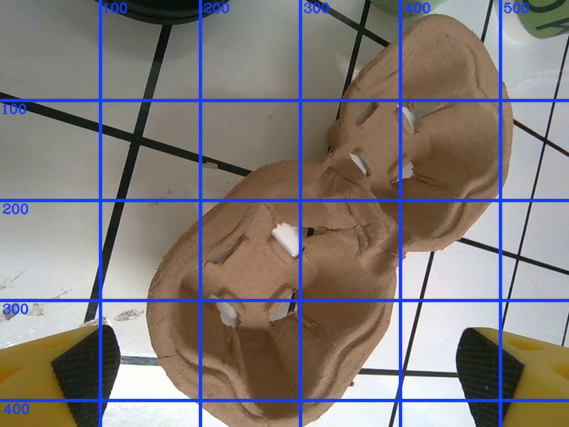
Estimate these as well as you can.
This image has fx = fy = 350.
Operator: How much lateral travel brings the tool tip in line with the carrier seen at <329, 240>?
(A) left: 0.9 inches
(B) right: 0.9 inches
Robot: (B)
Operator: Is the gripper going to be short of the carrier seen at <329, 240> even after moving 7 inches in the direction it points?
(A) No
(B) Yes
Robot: (A)
